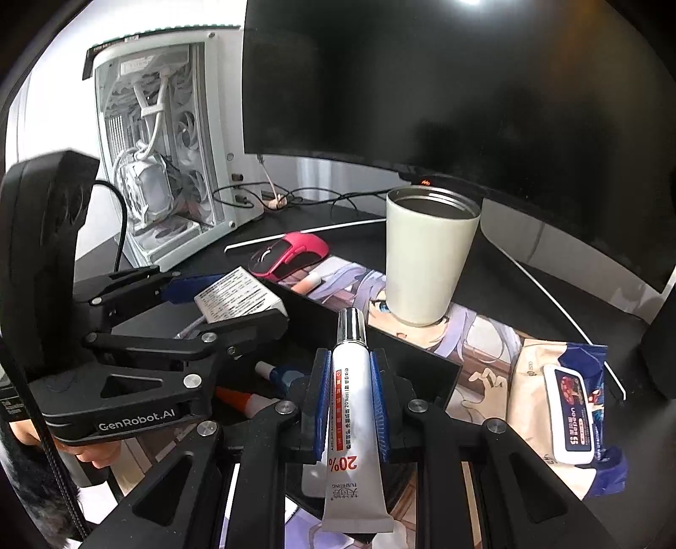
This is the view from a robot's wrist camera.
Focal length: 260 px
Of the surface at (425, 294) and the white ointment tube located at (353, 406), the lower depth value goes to the white ointment tube located at (353, 406).
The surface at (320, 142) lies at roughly 11.2in from the camera.
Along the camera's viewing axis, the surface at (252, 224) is 18.7in out.
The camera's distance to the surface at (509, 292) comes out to 12.4in.
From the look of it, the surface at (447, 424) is 2.6in from the camera.
